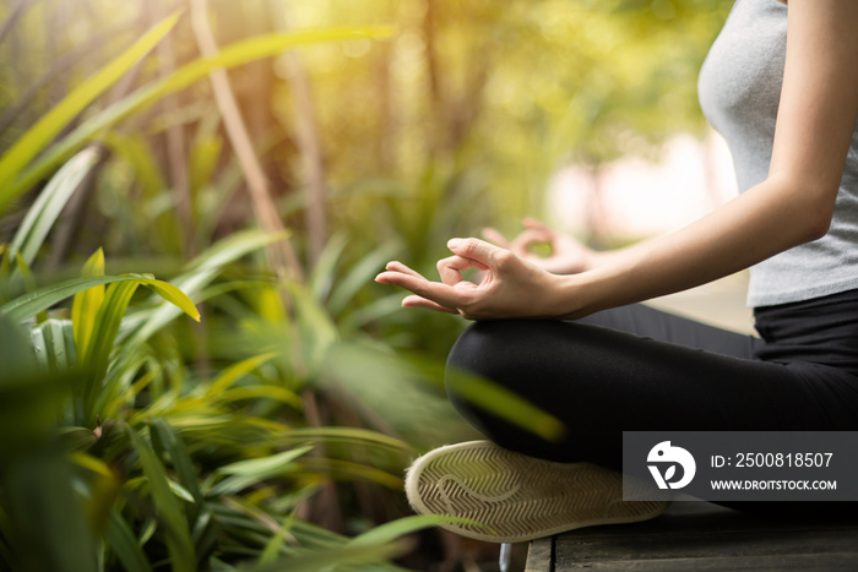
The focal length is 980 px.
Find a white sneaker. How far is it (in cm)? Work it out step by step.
Position in the image: (519, 492)
Endpoints: (406, 480), (666, 507)
Size in the image = √((666 − 406)² + (507 − 480)²) = 261 px
Physical size ≈ 23.5 cm
Depth = focal length × physical size / size in the image = 980 × 23.5 / 261 = 88.2 cm
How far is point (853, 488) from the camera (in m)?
0.856
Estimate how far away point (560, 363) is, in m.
0.839
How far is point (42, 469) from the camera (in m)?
0.481
